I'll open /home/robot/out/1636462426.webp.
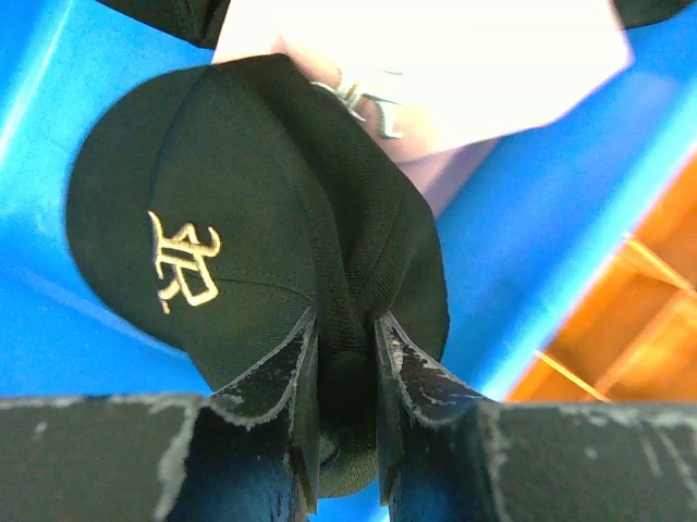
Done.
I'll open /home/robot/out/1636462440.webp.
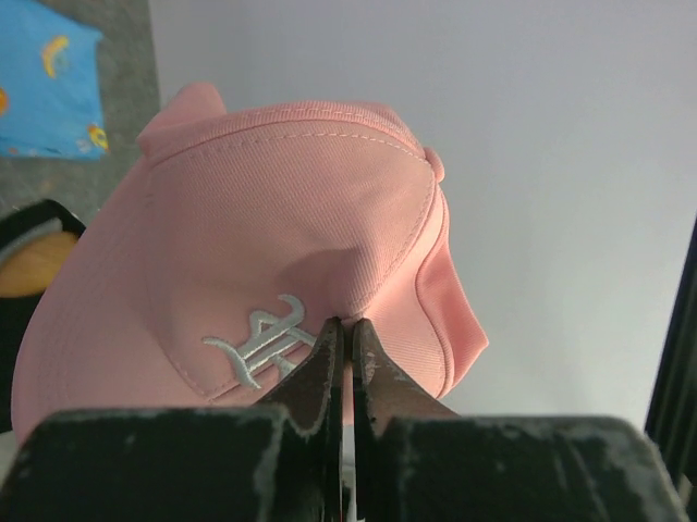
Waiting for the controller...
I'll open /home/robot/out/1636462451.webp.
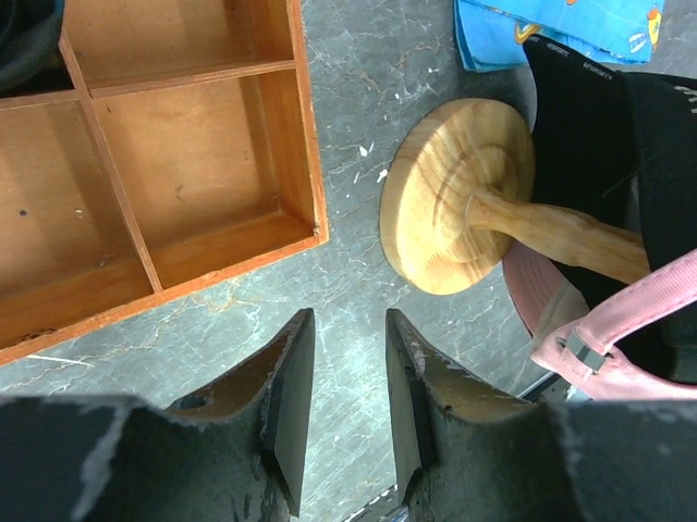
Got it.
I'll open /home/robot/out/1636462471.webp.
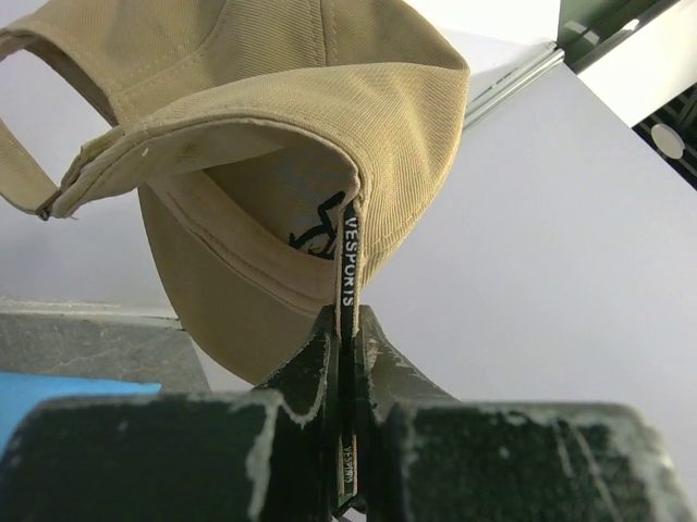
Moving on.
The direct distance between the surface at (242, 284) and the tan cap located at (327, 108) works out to 3.9 in.
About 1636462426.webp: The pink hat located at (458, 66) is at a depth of 6.3 in.
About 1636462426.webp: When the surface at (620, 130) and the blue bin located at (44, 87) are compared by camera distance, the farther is the blue bin located at (44, 87).
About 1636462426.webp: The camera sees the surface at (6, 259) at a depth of 10.1 in.
